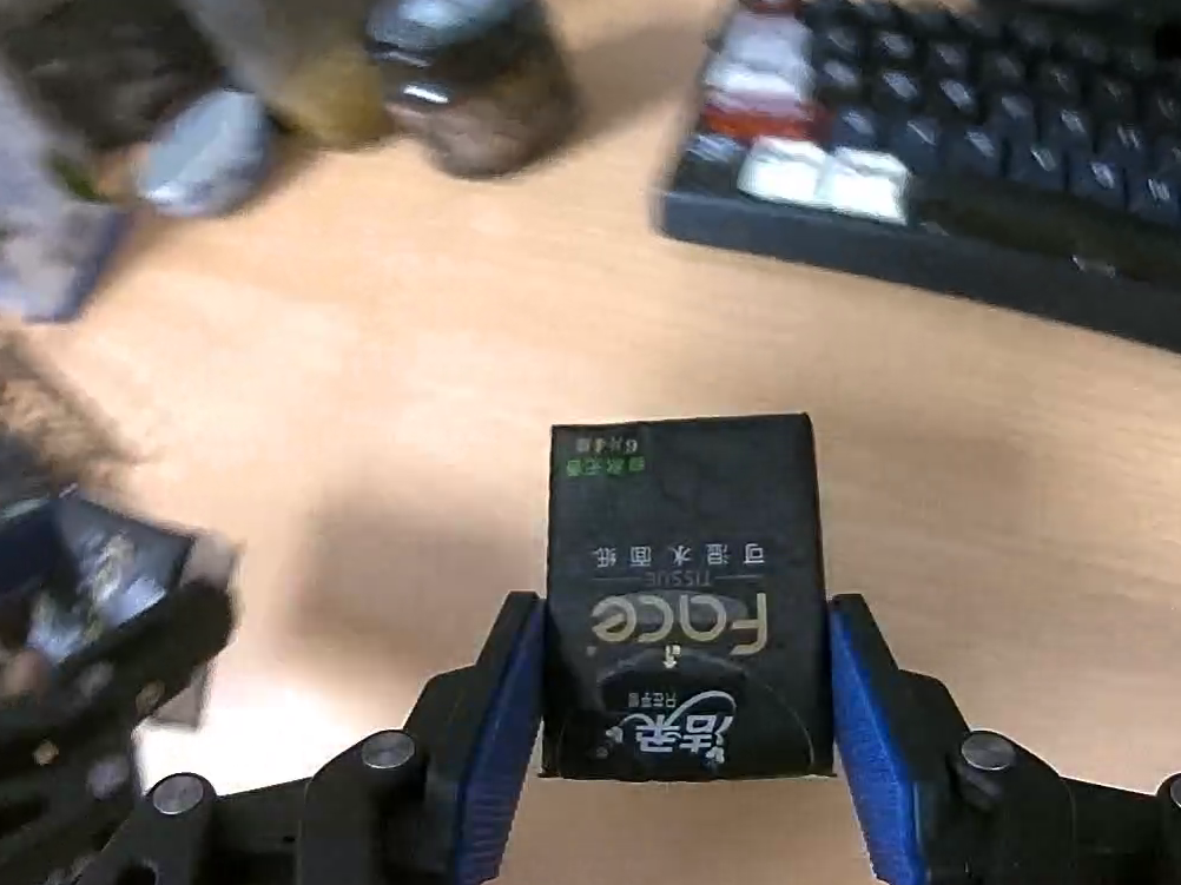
In the photo, the black packet appears, relative to the black keyboard located at (x=1103, y=172), more to the left.
Camera depth of the black packet relative to the black keyboard located at (x=1103, y=172): closer.
In this shot, the vertical image direction of the black packet with respect to the black keyboard located at (x=1103, y=172) is down.
